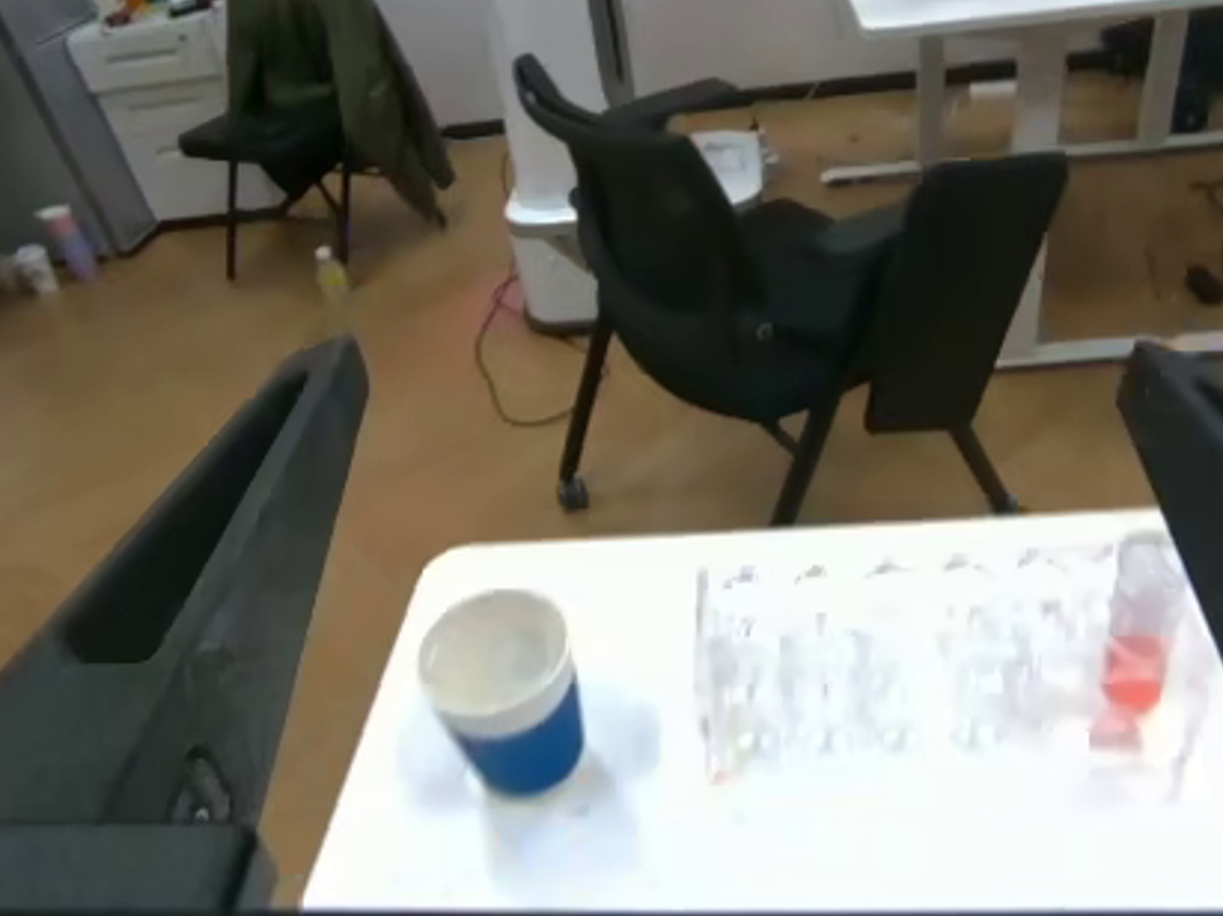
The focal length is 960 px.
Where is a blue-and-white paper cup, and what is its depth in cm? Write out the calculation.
Position in the image: (495, 649)
Edges: (480, 597), (524, 794)
Span in the image = √((524 - 480)² + (794 - 597)²) = 202 px
Physical span ≈ 10.0 cm
Distance = focal length × physical span / span in the image = 960 × 10.0 / 202 = 47.5 cm
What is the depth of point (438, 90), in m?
3.318
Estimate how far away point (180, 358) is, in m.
2.376
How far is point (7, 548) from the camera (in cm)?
187.0
